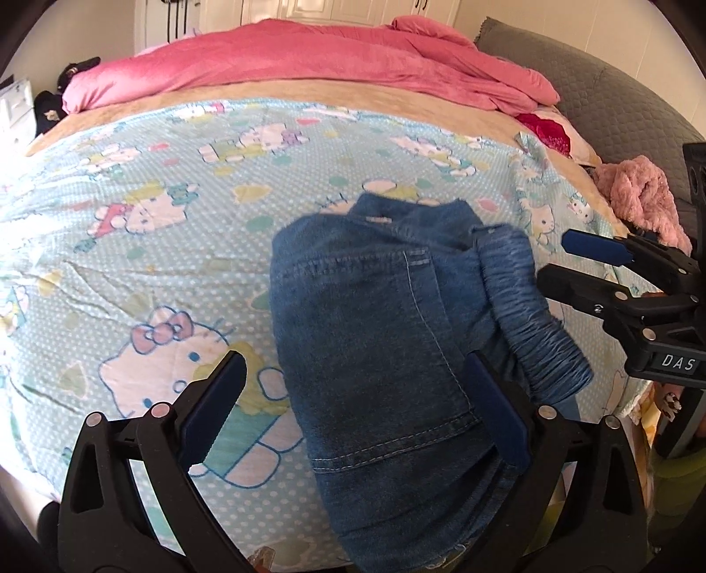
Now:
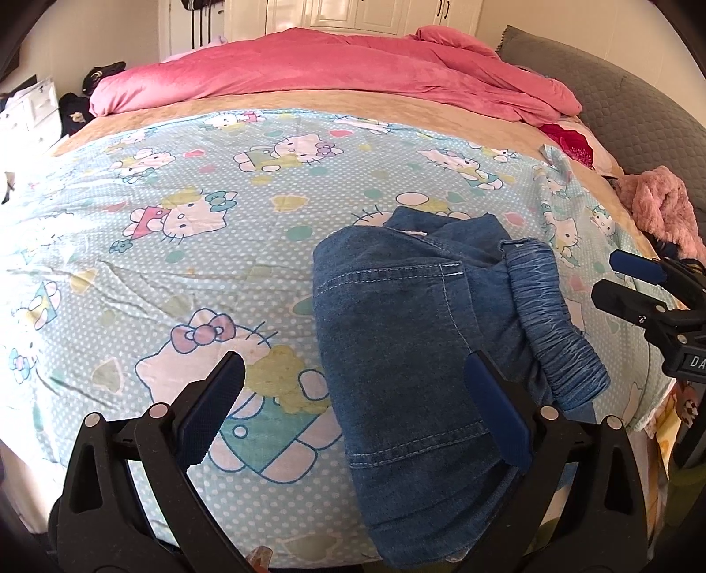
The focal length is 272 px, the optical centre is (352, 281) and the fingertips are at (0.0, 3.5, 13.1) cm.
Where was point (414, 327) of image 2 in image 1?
[376, 321]
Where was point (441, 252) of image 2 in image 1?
[406, 239]
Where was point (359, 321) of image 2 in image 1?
[316, 314]
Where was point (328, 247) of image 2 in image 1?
[286, 237]
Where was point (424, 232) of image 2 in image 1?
[389, 218]
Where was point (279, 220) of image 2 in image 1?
[239, 211]
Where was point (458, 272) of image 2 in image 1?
[424, 260]
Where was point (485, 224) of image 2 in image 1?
[455, 210]
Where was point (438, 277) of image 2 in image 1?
[402, 266]
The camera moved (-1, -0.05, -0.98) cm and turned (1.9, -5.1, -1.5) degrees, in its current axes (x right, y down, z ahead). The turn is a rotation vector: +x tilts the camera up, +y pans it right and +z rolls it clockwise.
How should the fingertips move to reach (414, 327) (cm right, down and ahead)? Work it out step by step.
Match in image 1: (376, 321)
Lens distortion: too large to triangulate
Estimated depth ≈ 13.5 cm
Right of the camera ≈ 3.2 cm
Down from the camera ≈ 2.4 cm
Offset = (right, down, depth) - fingertips = (3.2, 2.4, 13.5) - (0.0, 3.5, 13.1) = (3.2, -1.1, 0.4) cm
Would closing now pinch that exact spot? maybe
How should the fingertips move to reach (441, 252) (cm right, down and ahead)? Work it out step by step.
Match in image 1: (406, 239)
Lens distortion: small
With the camera's turn undone = (406, 239) rotated by (-1.9, 5.1, 1.5) degrees = (432, 249)
Parallax in x = 432 - 441 = -9 px, too small to triangulate
Estimated depth ≈ 16.4 cm
Right of the camera ≈ 5.6 cm
Down from the camera ≈ -1.8 cm
Offset = (right, down, depth) - fingertips = (5.6, -1.8, 16.4) - (0.0, 3.5, 13.1) = (5.6, -5.3, 3.3) cm
Would closing now pinch that exact spot? no
